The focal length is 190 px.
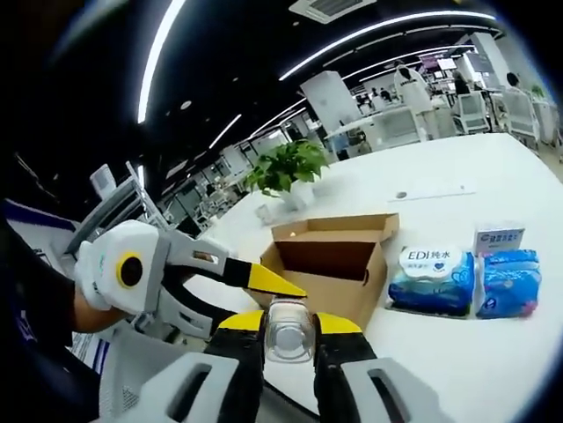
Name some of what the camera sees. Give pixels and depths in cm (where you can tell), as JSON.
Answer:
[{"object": "small clear light bottle", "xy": [287, 333]}, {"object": "open cardboard shoe box", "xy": [330, 264], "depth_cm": 40.4}, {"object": "white worktop", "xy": [493, 185]}]

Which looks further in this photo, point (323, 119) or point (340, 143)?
point (323, 119)

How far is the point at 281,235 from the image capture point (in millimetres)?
528

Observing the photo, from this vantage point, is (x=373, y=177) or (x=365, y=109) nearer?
(x=373, y=177)

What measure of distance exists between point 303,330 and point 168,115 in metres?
3.906

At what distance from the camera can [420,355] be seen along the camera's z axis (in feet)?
0.549

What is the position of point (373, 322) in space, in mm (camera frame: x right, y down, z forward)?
(141, 163, 265)

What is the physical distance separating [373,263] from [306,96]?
19.307 ft

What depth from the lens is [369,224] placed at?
0.454 meters

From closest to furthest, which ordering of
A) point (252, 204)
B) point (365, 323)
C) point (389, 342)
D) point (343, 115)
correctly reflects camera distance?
point (389, 342)
point (365, 323)
point (252, 204)
point (343, 115)

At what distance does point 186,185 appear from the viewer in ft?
18.066

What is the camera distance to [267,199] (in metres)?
1.348

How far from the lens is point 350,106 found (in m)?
4.337

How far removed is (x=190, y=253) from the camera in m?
0.141

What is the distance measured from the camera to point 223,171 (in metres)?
5.744

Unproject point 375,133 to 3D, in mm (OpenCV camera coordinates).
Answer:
(1363, -1493, 2503)

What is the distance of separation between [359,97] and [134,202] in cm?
672.6

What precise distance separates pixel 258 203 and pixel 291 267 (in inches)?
38.77
